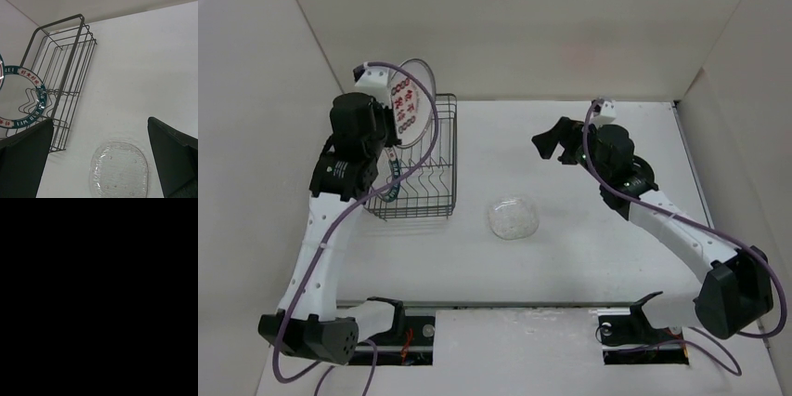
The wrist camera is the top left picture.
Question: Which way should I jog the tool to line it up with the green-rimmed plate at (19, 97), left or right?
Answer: left

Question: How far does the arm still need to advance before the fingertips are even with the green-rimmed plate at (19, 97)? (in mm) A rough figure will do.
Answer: 252

